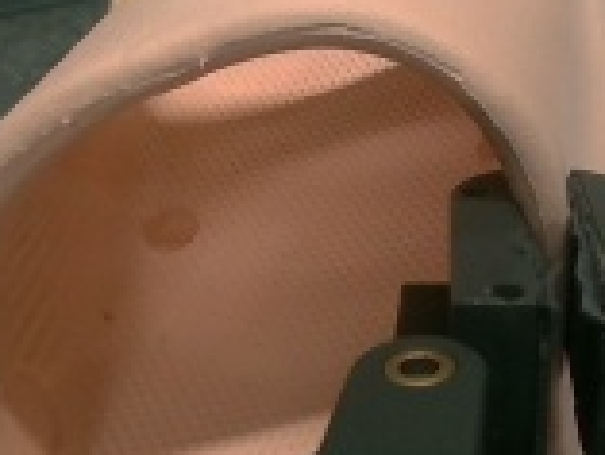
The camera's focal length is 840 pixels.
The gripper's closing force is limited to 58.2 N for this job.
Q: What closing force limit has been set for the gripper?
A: The gripper's closing force limit is 58.2 N.
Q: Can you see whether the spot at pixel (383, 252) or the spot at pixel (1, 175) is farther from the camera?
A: the spot at pixel (383, 252)
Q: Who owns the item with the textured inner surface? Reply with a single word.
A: Unknown
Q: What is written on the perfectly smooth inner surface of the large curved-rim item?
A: The inner surface isn't smooth but covered in a fine textured pattern, and no writing can be seen on it.
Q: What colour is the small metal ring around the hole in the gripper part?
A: The metal ring is a brassy gold colour.
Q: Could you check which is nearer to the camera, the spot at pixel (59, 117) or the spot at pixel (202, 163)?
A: the spot at pixel (59, 117)
